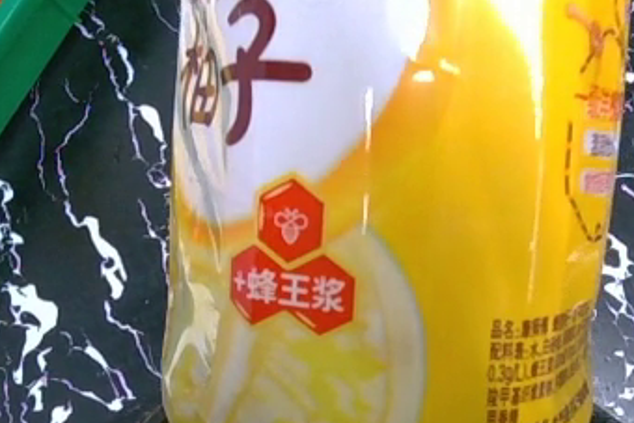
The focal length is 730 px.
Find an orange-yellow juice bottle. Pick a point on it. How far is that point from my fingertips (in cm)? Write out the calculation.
Where the fingertips would meet: pixel (364, 380), depth: about 14.9 cm
Orange-yellow juice bottle: pixel (405, 17), depth: about 6.8 cm
Forward = object depth - fingertip depth = 6.8 - 14.9 = -8.1 cm
Right of the fingertips: about 0.5 cm
Down from the fingertips: about -4.4 cm
Total distance = sqrt(forward^2 + right^2 + down^2) = sqrt((-8.1)^2 + 0.5^2 + (-4.4)^2) = 9.2 cm
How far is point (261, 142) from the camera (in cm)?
7.2
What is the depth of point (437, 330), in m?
0.073
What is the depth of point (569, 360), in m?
0.083
